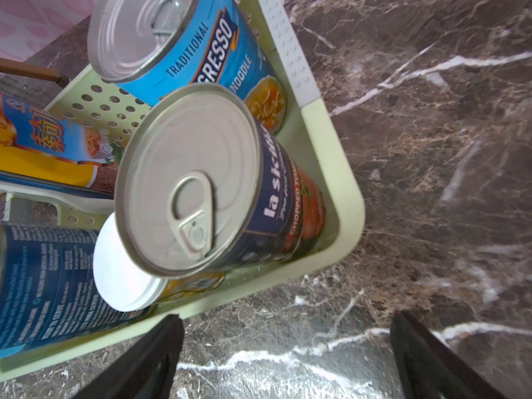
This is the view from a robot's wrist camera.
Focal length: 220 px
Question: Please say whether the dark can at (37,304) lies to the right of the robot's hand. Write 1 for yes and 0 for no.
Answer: 0

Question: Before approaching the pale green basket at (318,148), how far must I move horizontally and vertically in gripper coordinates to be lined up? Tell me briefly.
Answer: Move 0.014 m right and 0.063 m up.

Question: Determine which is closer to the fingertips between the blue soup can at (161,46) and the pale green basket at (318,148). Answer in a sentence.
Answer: For the blue soup can at (161,46) versus the pale green basket at (318,148), the item nearer the tool tip is the pale green basket.

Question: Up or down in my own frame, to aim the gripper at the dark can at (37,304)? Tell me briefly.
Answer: Move down.

